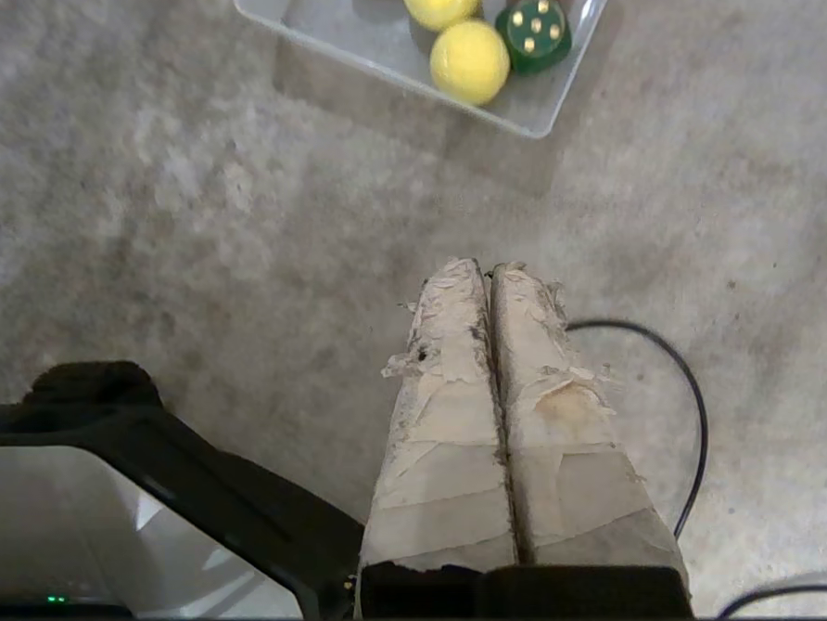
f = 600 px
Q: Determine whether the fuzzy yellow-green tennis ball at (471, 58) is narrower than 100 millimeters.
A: Yes
